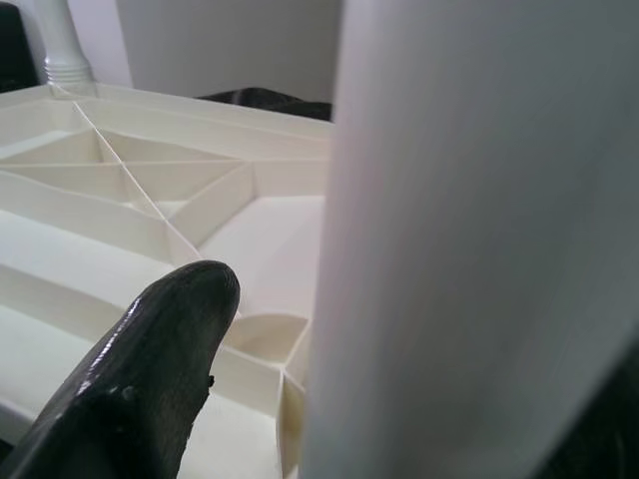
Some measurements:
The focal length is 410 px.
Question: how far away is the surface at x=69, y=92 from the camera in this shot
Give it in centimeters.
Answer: 47.3 centimeters

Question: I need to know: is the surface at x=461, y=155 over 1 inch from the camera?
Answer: yep

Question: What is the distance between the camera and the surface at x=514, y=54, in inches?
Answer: 2.5 inches

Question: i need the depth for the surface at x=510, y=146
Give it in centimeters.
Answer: 6.2 centimeters

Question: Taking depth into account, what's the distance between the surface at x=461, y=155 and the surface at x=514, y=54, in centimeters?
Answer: 1.7 centimeters

